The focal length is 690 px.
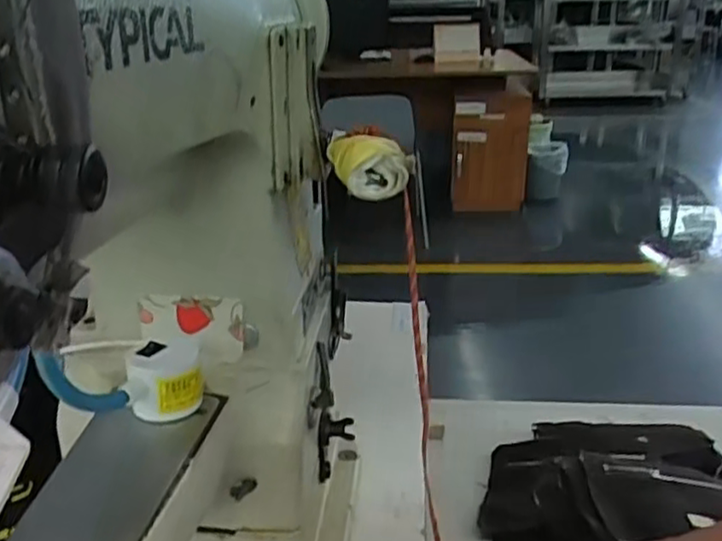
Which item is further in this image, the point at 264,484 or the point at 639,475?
the point at 639,475

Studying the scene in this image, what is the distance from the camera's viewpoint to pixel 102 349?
1.303ft

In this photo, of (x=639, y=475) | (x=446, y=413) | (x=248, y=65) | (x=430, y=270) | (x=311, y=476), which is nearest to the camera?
(x=248, y=65)

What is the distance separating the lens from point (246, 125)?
1.076ft

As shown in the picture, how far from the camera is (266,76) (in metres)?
0.332

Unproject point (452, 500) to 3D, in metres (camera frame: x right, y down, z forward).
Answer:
(0.111, 0.278, 0.828)

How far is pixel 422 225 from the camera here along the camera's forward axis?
9.552 ft

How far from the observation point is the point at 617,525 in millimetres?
643

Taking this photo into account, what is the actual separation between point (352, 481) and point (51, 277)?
0.391m

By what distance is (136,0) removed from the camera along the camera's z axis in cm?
22.3

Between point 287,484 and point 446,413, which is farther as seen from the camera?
point 446,413

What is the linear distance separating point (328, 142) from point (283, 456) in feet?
0.595

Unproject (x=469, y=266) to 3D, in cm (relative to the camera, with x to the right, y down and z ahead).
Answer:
(46.7, -1.6, 294.3)

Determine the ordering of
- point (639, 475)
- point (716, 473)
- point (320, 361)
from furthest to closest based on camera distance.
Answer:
point (716, 473) → point (639, 475) → point (320, 361)

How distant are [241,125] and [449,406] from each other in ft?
2.462

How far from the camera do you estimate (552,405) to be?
0.999 meters

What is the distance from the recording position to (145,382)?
0.338 metres

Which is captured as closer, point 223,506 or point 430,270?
point 223,506

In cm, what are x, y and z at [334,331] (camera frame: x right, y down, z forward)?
(-1.9, 4.5, 50.8)

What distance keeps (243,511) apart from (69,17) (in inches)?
11.83

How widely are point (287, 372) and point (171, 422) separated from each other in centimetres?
7.3

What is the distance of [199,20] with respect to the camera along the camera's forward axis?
0.278 meters

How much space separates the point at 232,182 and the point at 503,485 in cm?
59.5
